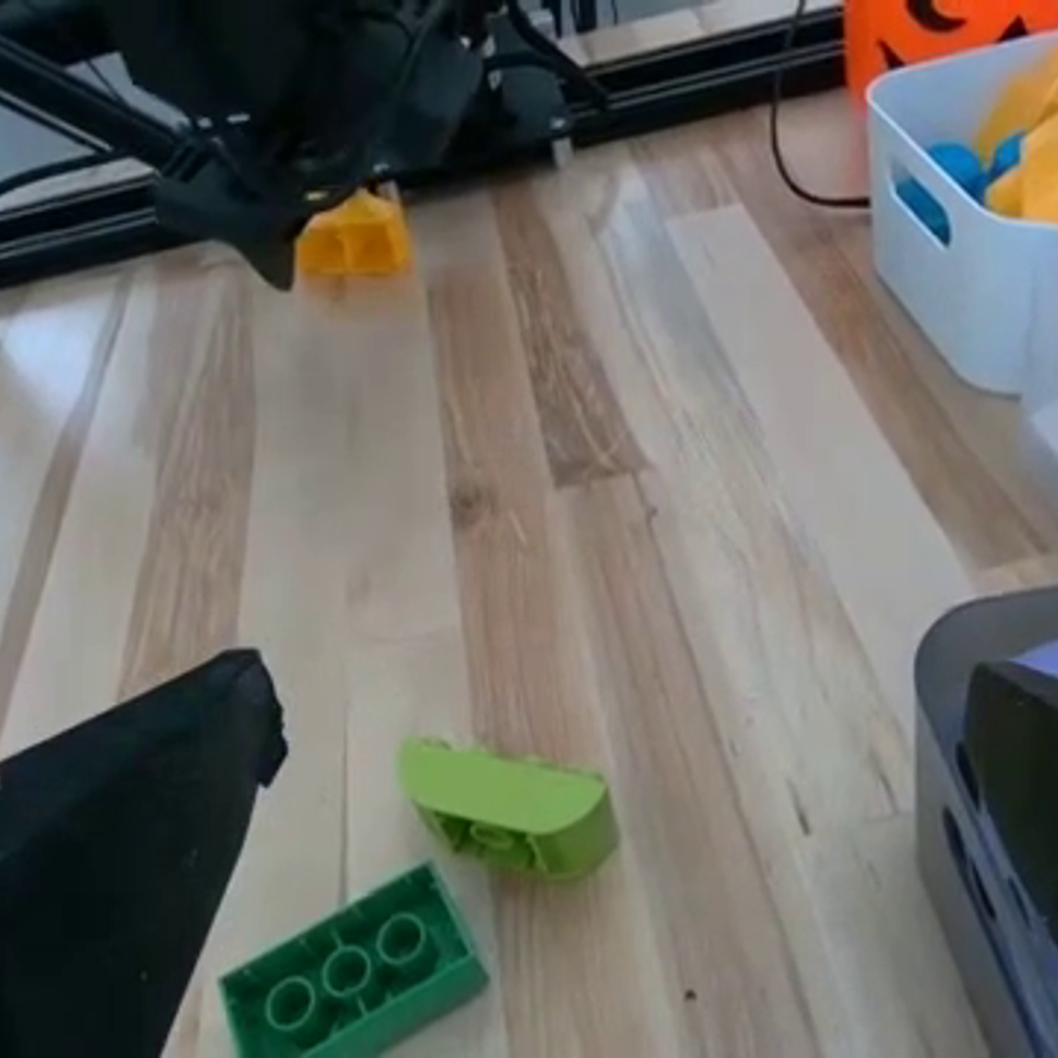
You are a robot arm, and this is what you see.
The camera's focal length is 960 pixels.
What is the true length of the light green rounded block at (509, 809), not its size in pixels (millimetres)? Roughly is fine.
61

What's the straight distance from the dark green studded brick at (351, 965) over to the light green rounded block at (509, 809) (millimetres)? Roughly is fine.
58

Let me know the depth of the light green rounded block at (509, 809). Measure in millimetres. Roughly is fine.
264

